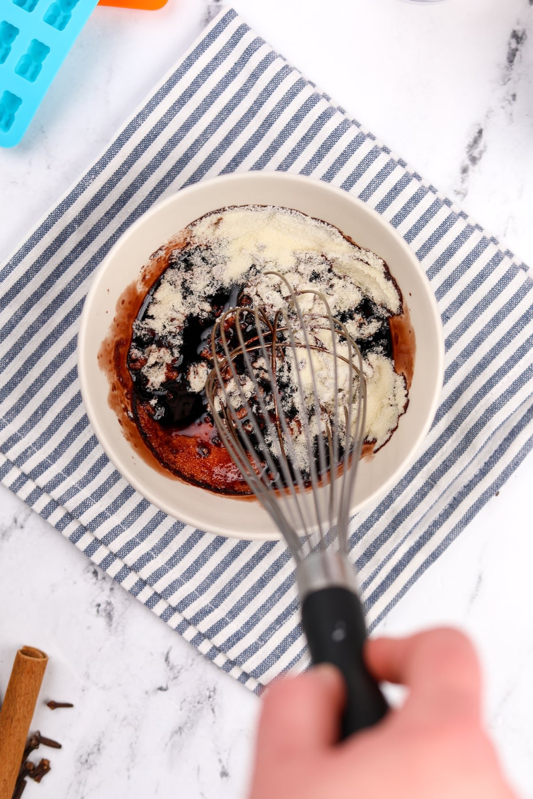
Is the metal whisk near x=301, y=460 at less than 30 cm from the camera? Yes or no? No.
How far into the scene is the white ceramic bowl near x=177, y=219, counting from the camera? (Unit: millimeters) The depth is 432 mm.
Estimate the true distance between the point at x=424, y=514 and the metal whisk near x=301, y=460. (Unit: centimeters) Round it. That's roughly 8 cm.
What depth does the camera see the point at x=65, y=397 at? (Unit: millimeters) It's roughly 486 mm from the lens.
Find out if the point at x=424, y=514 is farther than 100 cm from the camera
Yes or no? No.
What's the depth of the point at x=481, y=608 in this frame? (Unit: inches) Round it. Its depth is about 21 in.
